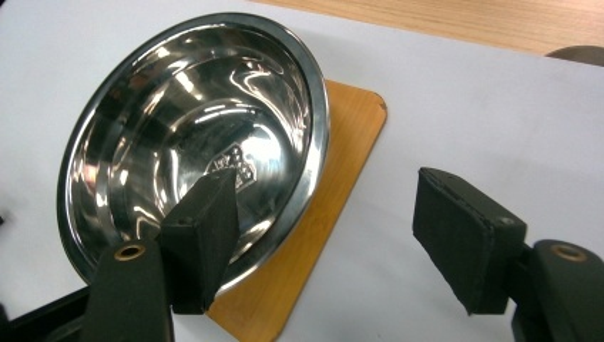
For this image, determine the depth of point 385,118. Report lengths in cm. Answer: Its depth is about 15.6 centimetres.
How far does the camera sit from point 460,116? Report lengths in cm. Answer: Close to 14.8 centimetres.
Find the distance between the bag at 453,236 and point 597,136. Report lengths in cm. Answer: I can't see the bag here.
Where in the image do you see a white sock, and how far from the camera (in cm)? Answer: I don't see the white sock anywhere in the frame.
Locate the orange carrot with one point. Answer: I'd need a view that shows the orange carrot, and this one doesn't.
